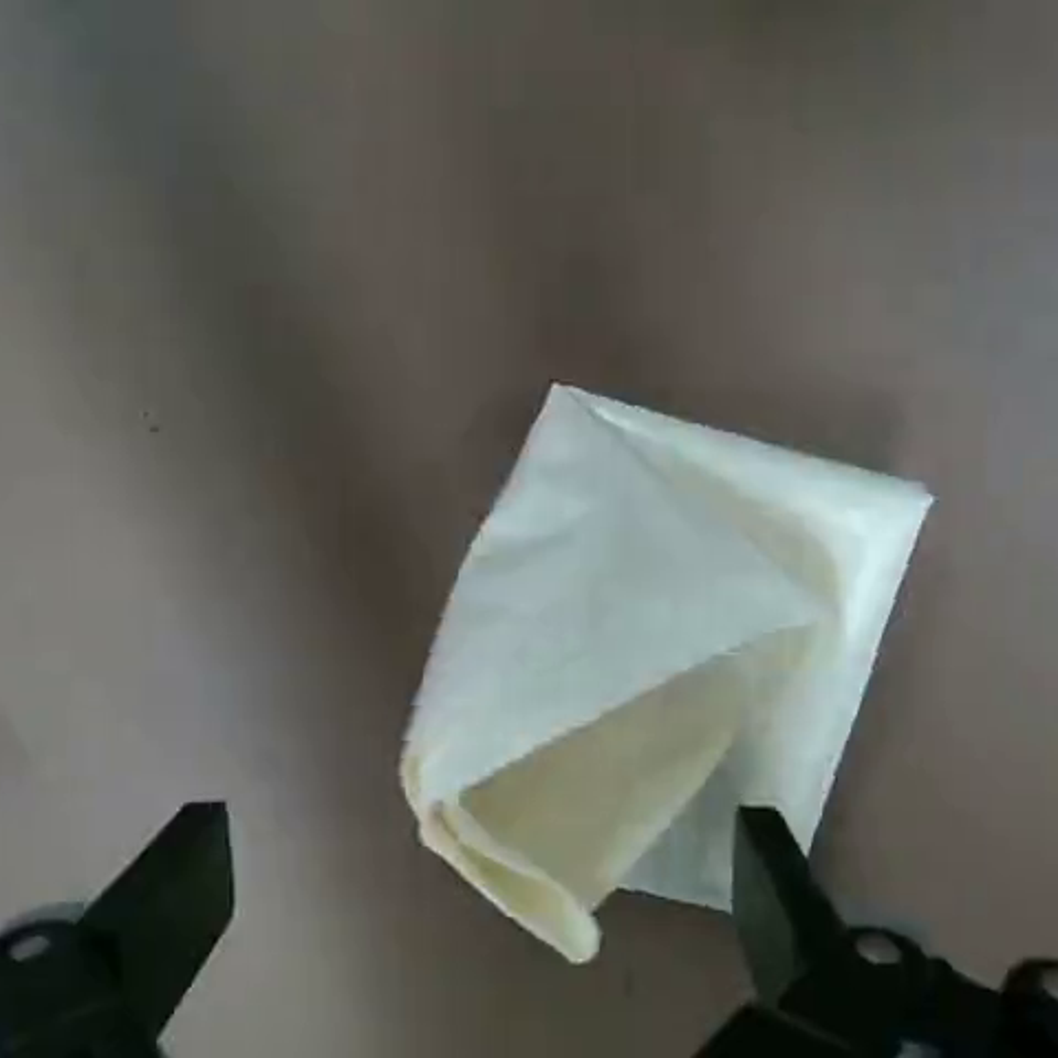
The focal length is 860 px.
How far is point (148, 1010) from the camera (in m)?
0.117
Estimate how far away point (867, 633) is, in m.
0.416
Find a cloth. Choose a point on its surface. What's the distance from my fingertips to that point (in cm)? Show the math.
Where the fingertips would meet: at (487, 818), depth ≈ 15.6 cm
Cloth: at (673, 594), depth ≈ 38.4 cm
Ahead = object depth - fingertip depth = 38.4 - 15.6 = 22.8 cm
Right of the fingertips ≈ 7.1 cm
Down from the fingertips ≈ -2.7 cm
Straight-line distance = sqrt(ahead^2 + right^2 + down^2) = sqrt(22.8^2 + 7.1^2 + (-2.7)^2) = 24.0 cm
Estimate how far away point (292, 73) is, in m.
0.389
